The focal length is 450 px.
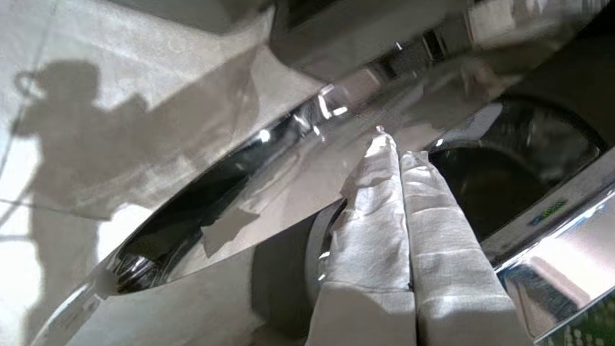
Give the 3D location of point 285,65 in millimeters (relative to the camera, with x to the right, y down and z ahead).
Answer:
(-47, -241, 1020)

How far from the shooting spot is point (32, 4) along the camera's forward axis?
0.843 metres

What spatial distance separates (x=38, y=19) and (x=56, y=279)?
45.9 cm

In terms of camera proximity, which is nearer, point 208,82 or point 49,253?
point 49,253

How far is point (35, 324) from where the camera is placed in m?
0.821

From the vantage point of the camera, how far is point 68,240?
0.848 metres

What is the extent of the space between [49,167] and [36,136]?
5.7 cm

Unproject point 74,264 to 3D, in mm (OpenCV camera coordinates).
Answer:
(-416, 165, 851)

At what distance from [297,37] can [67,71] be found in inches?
16.41

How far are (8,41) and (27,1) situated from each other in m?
0.080

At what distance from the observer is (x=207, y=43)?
97.1 centimetres

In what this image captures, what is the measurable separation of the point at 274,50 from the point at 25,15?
0.440m

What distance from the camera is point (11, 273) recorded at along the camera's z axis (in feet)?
2.661

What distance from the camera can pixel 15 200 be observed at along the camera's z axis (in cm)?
81.9

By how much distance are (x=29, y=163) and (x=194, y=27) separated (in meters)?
0.398

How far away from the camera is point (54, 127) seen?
0.848 metres

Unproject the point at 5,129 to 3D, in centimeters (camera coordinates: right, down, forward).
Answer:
(-50.8, -7.4, 81.8)

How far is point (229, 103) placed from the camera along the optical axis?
982 millimetres

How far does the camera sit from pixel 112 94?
889 mm
